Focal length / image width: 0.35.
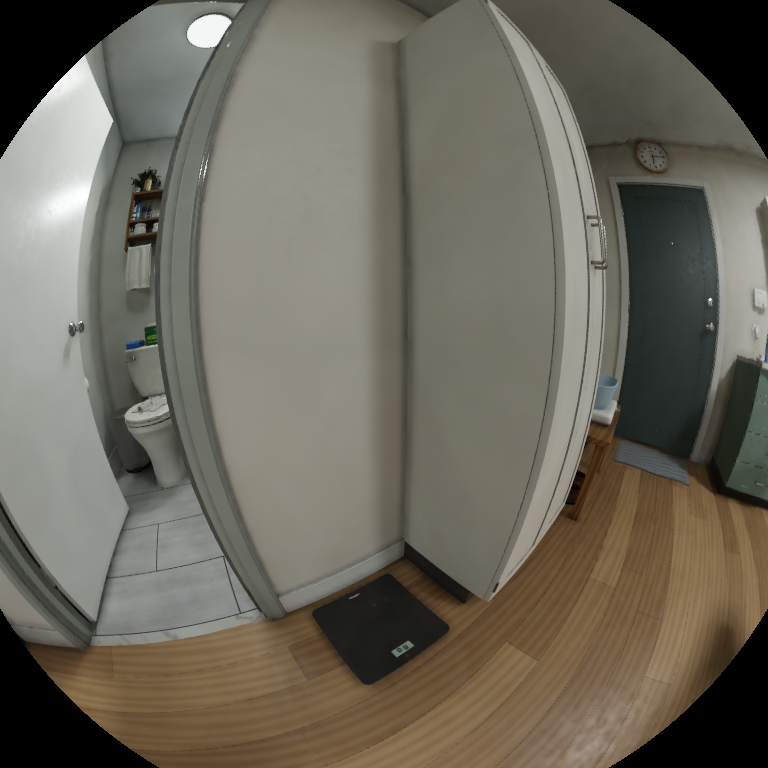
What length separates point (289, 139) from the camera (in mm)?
362

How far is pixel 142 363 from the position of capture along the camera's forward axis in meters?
1.209

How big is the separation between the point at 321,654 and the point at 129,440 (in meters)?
1.605

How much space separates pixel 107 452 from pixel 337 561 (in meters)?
1.658

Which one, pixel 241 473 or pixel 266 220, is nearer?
pixel 266 220

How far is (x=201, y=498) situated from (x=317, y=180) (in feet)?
2.257

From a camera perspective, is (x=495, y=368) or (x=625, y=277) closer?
(x=495, y=368)

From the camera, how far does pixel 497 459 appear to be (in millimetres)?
495

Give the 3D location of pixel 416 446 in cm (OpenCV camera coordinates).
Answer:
(8.6, 16.6, 69.7)

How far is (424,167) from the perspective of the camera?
48.9 cm

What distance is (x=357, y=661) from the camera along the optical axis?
1.402 ft

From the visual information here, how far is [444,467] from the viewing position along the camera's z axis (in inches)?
24.51

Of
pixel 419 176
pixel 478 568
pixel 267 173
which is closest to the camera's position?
pixel 267 173

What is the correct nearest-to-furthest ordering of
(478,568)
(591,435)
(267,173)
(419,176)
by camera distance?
(267,173), (419,176), (478,568), (591,435)

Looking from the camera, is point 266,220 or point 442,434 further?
point 442,434

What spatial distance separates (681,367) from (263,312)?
2425mm

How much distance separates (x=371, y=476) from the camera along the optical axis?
2.231 ft

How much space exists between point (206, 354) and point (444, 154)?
64.3cm

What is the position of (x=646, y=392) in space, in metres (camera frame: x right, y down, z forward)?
(1.970, 0.064, 1.324)

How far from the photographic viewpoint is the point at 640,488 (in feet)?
3.083

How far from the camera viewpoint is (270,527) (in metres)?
0.524

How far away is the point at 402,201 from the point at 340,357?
0.422 m

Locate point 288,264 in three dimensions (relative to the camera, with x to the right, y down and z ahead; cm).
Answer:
(-17.9, -22.4, 44.6)
